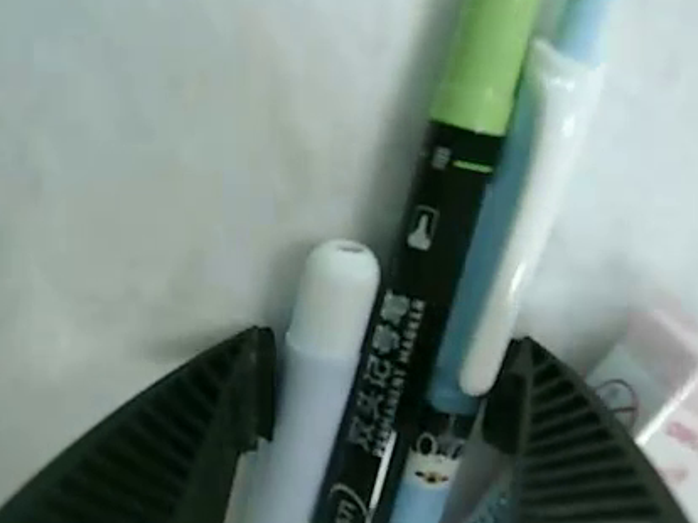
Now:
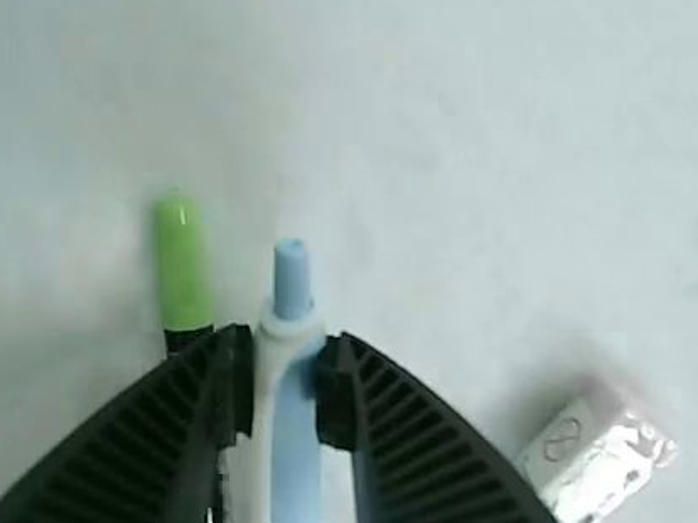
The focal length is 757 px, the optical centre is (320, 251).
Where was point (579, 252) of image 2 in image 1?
[597, 136]
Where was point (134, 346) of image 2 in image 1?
[6, 332]
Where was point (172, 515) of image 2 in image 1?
on the gripper
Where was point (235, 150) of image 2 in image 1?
[92, 47]
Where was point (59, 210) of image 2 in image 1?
out of view
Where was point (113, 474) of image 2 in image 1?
on the gripper
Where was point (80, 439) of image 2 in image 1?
on the gripper
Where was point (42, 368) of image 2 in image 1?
out of view
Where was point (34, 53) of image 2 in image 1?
out of view
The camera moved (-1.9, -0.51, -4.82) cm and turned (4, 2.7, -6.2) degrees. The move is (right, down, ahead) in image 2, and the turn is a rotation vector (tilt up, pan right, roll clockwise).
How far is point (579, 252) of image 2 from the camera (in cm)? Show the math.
Same point in image 1: (597, 136)
Lens distortion: small
With the camera's turn undone = (597, 136) rotated by (-4, -2.7, 6.2) degrees = (563, 219)
Disparity in y = 219 - 252 = -33 px
Pixels from centre = 219 - 251 = -32 px
Depth = (focal length * move down - pixels from centre * move ahead) / disparity = (757 * (-0.51) - (-32) * (-4.82)) / (-33) = (-386.07 - 154.24) / (-33) = -540.31 / (-33) = 16.4 cm
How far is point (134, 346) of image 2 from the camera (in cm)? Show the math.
Same point in image 1: (6, 332)
Lens distortion: small
With the camera's turn undone = (6, 332) rotated by (-4, -2.7, 6.2) degrees = (-50, 351)
Disparity in x = -50 - 134 = -184 px
Pixels from centre = -50 - 320 = -370 px
Depth = (focal length * move right - pixels from centre * move ahead) / disparity = (757 * (-1.9) - (-370) * (-4.82)) / (-184) = (-1438.3 - 1783.4) / (-184) = -3221.7 / (-184) = 17.5 cm
